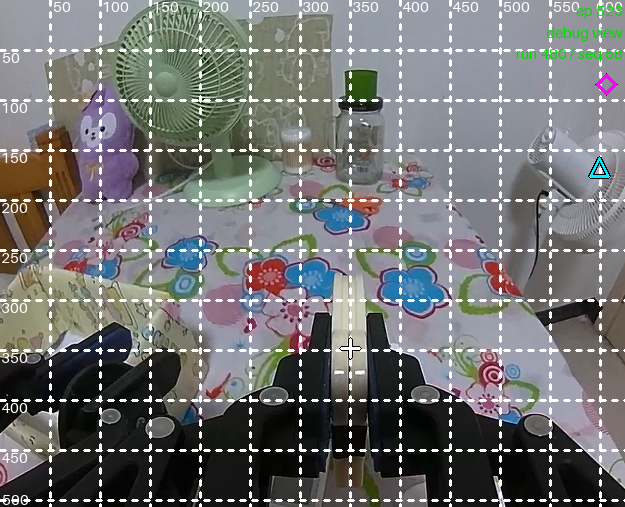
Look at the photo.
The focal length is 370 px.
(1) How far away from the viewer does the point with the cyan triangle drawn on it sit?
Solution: 551 mm
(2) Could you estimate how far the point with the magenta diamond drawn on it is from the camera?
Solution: 609 mm
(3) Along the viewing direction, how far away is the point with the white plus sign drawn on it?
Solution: 95 mm
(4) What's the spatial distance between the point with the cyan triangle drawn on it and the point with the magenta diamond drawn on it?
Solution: 292 mm
